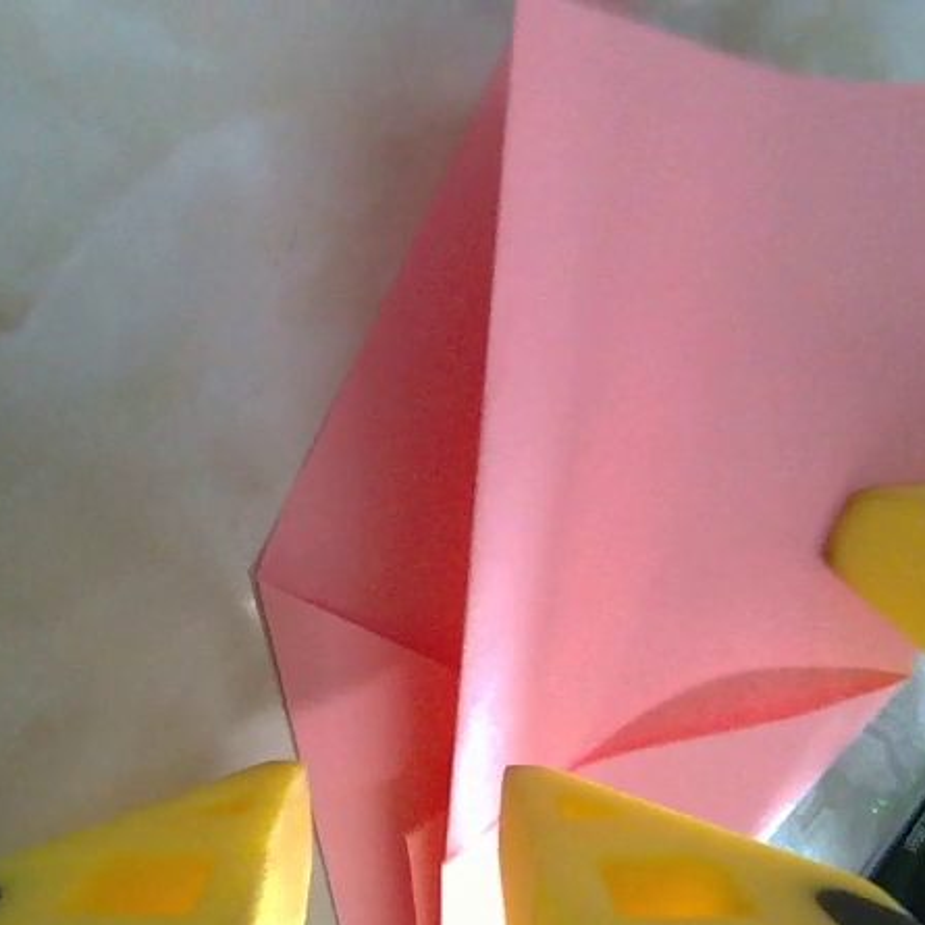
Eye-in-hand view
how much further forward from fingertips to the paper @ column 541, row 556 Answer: Around 3.2 cm forward.
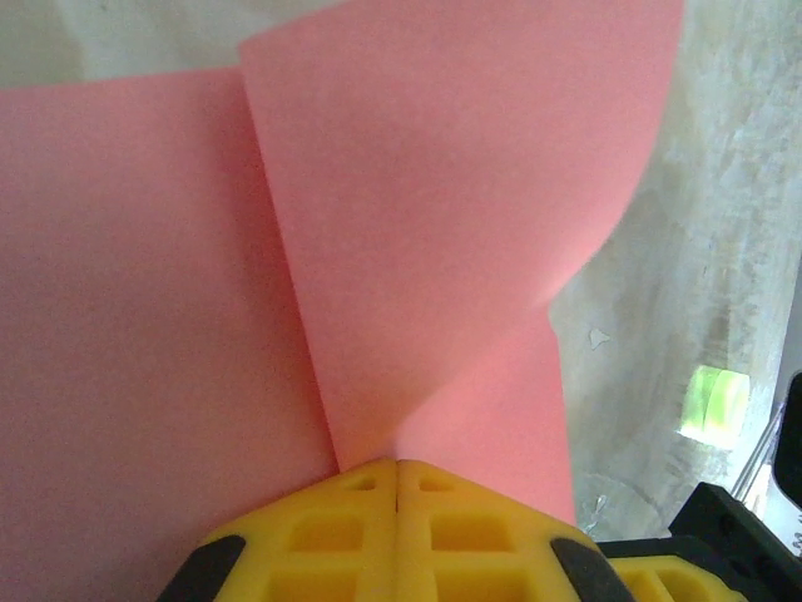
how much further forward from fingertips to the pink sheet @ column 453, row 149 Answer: Around 2.4 cm forward.
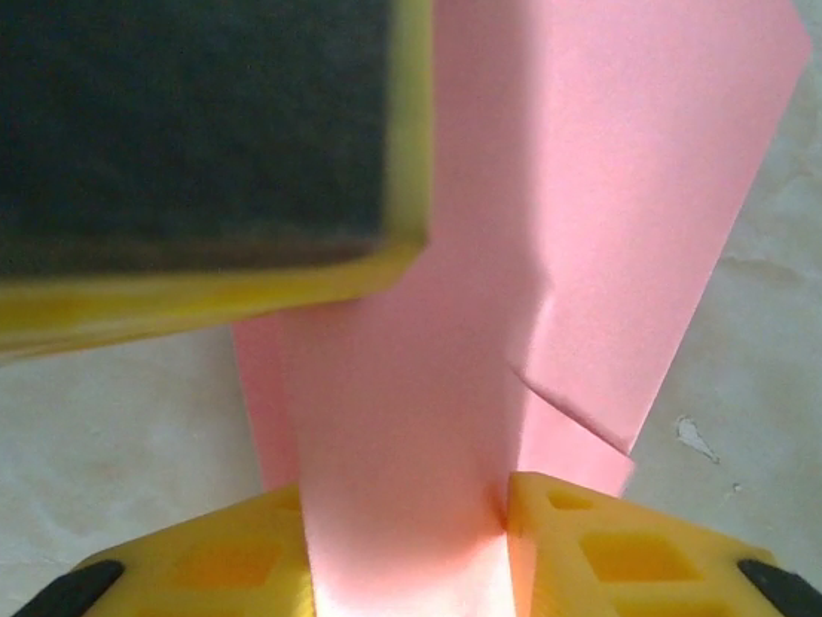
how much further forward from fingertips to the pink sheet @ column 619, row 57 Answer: Around 6.1 cm forward.
